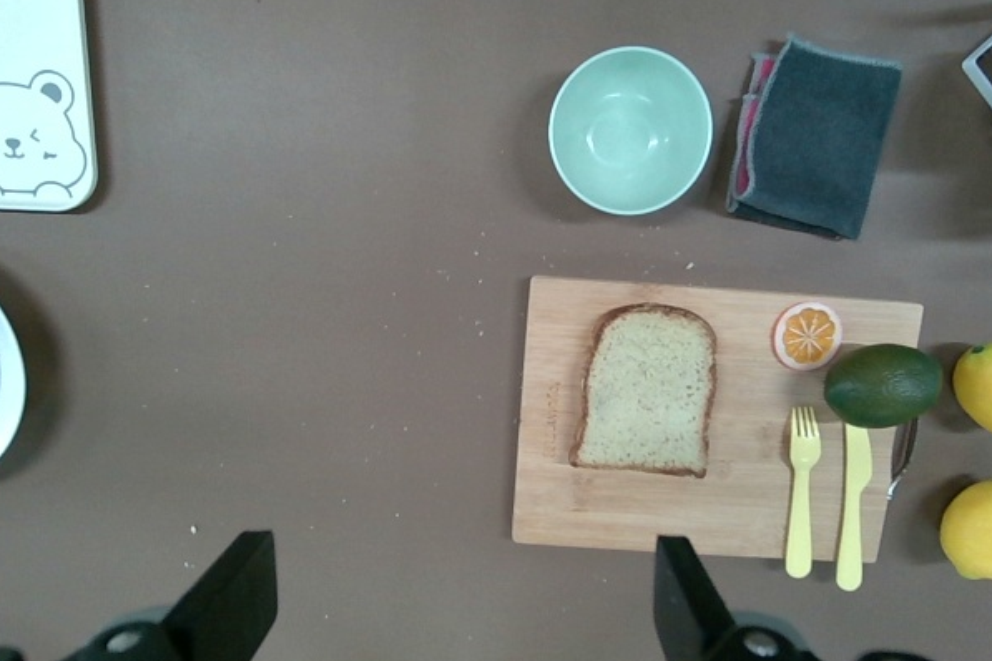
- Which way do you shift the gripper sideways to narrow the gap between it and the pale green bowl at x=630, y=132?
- Right
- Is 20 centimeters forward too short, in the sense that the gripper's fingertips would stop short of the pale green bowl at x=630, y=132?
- Yes
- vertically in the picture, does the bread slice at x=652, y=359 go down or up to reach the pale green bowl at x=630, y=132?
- Up
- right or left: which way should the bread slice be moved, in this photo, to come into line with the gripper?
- Left
